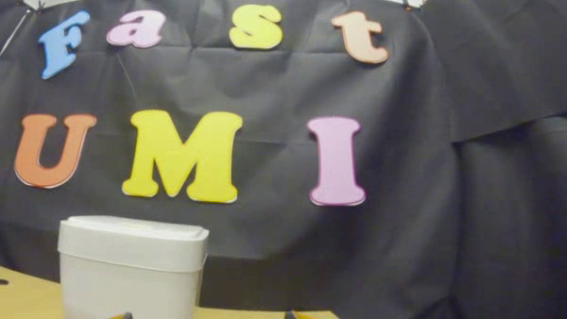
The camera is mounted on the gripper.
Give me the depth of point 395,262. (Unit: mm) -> 848
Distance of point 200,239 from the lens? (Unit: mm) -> 354
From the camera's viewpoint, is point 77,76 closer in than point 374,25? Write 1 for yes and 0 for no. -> 1
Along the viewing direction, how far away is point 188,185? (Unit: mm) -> 853
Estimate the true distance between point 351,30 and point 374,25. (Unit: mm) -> 113
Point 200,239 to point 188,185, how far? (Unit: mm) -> 530
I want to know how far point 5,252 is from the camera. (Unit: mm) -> 668
